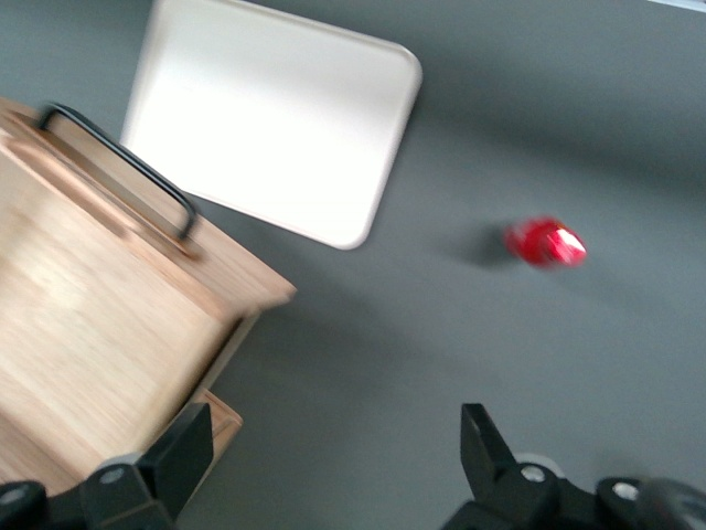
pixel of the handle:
(x=129, y=159)
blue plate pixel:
No blue plate in view
